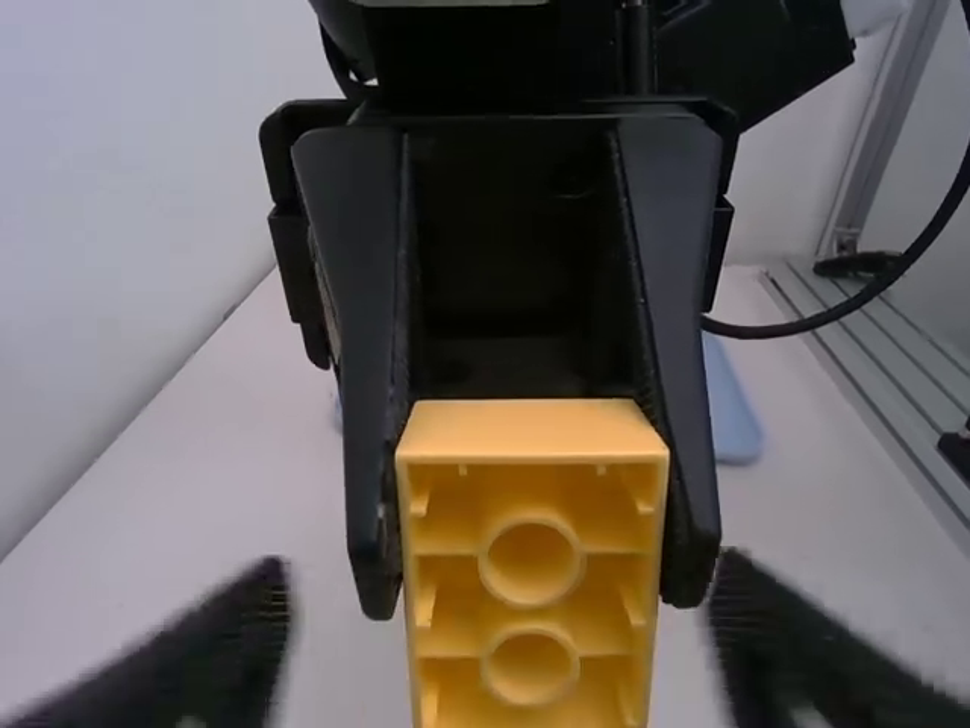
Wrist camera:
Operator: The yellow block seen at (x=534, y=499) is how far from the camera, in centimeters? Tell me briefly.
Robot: 7.3 centimetres from the camera.
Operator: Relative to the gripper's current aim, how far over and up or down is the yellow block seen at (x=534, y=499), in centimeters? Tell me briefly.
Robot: It needs 0.4 centimetres right and 2.6 centimetres up.
